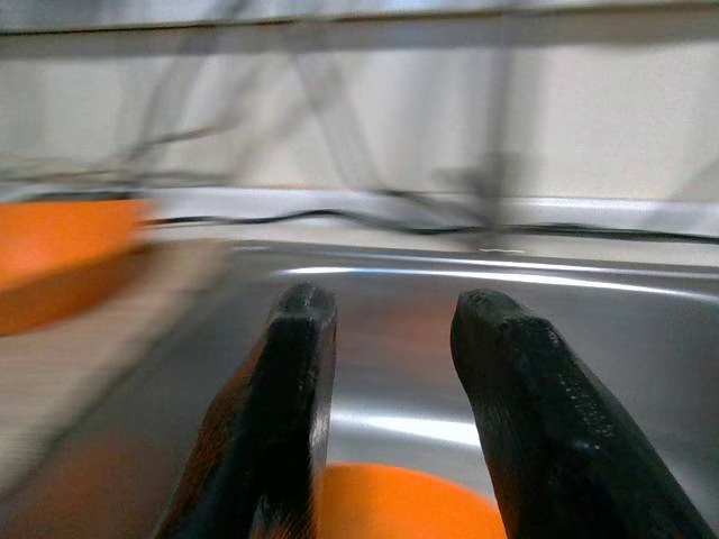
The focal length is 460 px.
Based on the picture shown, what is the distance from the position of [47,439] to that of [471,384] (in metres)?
0.21

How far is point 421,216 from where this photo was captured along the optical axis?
0.44 meters

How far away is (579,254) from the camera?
1.268ft

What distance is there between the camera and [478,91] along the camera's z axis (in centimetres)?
40.1

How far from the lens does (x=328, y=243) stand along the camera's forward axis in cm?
42.3

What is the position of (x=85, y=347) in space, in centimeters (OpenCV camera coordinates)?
(-15.9, 5.0, 26.3)

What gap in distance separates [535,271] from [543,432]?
32.3 cm

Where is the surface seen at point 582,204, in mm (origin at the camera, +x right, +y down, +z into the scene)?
(207, -53, 415)

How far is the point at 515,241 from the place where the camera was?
381 mm

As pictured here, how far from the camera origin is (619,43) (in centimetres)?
36.4

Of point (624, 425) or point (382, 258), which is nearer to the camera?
point (624, 425)

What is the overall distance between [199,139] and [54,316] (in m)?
0.24

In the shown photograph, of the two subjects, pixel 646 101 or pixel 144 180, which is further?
pixel 144 180

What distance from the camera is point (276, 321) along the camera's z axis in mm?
77

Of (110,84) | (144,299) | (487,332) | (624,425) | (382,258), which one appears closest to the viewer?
(624,425)

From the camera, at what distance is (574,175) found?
0.41m

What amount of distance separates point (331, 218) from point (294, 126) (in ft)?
0.32

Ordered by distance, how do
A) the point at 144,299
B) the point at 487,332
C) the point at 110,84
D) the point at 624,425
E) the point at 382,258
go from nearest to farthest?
the point at 624,425, the point at 487,332, the point at 144,299, the point at 382,258, the point at 110,84

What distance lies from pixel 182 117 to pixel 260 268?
20.5 cm

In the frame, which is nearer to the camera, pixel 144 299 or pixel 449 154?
pixel 144 299

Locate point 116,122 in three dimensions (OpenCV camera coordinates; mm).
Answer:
(-262, -151, 489)

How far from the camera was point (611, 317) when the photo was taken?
0.35 meters

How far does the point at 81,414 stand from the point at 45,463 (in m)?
0.03
